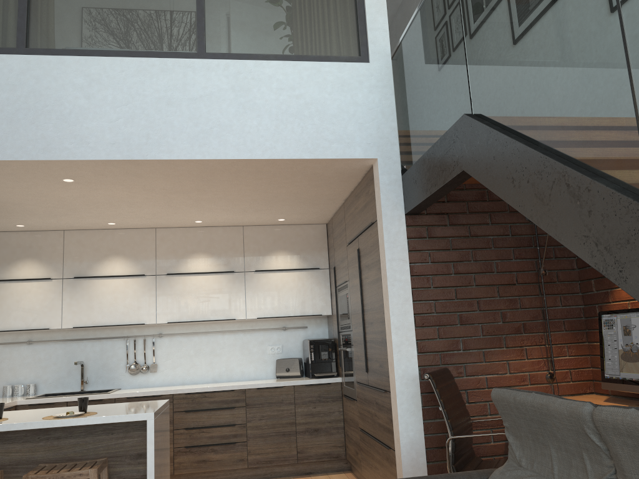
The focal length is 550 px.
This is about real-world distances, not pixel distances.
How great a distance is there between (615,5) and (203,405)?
14.5ft

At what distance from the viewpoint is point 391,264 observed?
3.63 m

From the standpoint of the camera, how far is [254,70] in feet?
12.3

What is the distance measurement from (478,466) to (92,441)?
2.32 meters

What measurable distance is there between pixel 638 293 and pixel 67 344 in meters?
5.24

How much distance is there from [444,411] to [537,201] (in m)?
1.44

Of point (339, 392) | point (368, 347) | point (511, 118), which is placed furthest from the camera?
point (339, 392)

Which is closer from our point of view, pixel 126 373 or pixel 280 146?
pixel 280 146

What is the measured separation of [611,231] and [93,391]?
495 centimetres

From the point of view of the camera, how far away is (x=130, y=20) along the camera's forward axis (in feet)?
12.2

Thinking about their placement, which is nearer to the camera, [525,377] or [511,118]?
[511,118]

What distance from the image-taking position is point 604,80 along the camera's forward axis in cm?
178

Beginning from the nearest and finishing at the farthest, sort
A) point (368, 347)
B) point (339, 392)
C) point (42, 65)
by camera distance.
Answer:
point (42, 65), point (368, 347), point (339, 392)

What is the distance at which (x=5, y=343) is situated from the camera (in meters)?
5.34

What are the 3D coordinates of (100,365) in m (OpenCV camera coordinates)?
(-2.17, 1.25, 5.48)

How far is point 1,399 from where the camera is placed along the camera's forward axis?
4.97 m

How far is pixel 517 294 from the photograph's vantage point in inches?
147

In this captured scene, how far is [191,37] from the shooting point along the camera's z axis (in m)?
3.76

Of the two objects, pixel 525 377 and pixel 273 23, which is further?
pixel 273 23

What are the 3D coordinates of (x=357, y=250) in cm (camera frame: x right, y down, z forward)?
(30, 9, 437)

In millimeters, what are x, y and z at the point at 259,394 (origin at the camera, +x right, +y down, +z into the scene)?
(-554, 1428, 5095)

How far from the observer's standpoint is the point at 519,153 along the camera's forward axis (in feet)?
7.32

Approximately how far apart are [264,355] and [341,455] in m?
1.27
